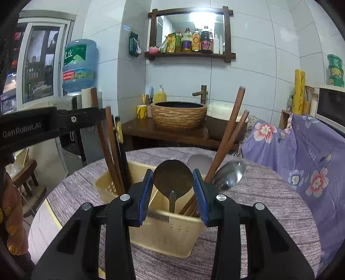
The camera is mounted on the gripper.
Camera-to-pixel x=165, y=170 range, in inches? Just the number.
4.6
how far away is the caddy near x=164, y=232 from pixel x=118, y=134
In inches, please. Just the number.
5.9
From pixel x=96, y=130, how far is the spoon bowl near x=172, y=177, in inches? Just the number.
37.2
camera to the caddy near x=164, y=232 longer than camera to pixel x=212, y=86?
No.
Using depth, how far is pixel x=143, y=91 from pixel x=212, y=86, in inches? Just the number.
24.1
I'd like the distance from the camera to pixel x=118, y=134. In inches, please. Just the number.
7.3
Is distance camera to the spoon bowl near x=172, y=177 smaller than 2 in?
No.
